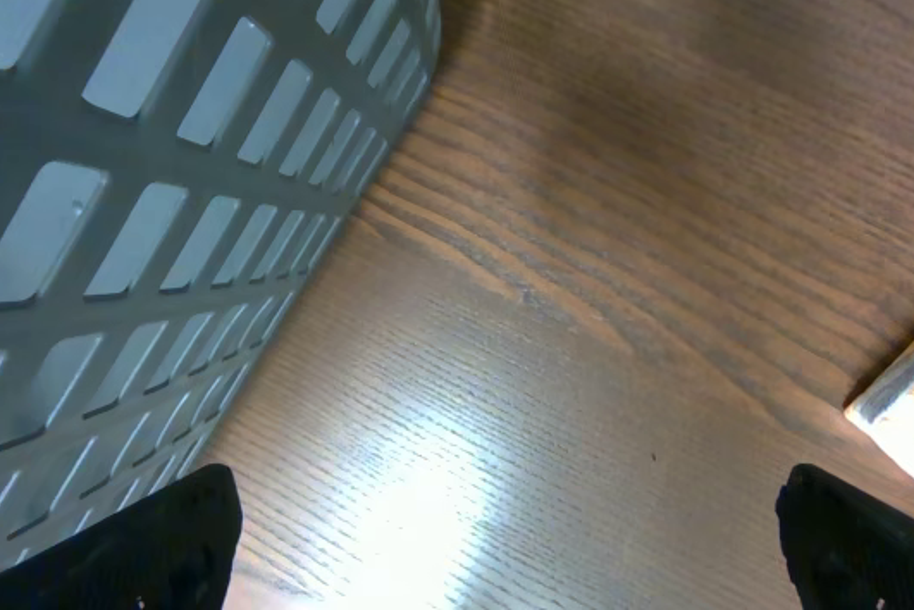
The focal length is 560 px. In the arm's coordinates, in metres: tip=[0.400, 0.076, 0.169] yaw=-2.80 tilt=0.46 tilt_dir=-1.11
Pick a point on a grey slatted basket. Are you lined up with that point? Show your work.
Grey slatted basket: pixel (179, 119)
Spot straight below the gripper: (523, 369)
Offset right in the image ≈ -0.068 m
Offset up in the image ≈ 0.071 m
Image right, in the arm's axes = (cos(yaw), sin(yaw)) = (cos(-2.80), sin(-2.80)) = (-0.942, -0.335)
Image up, in the arm's axes = (-sin(yaw), cos(yaw)) = (0.335, -0.942)
Move = offset right × image right + offset up × image up = -0.068 × (-0.942, -0.335) + 0.071 × (0.335, -0.942) = (0.088, -0.044) m
Goal = tip + move = (0.400, 0.076) + (0.088, -0.044) = (0.488, 0.032) m
Length of the move = √(0.088² + (-0.044)²) = 0.098 m
Lined up (within 0.02 m)? 0.098 ≥ 0.02, so no
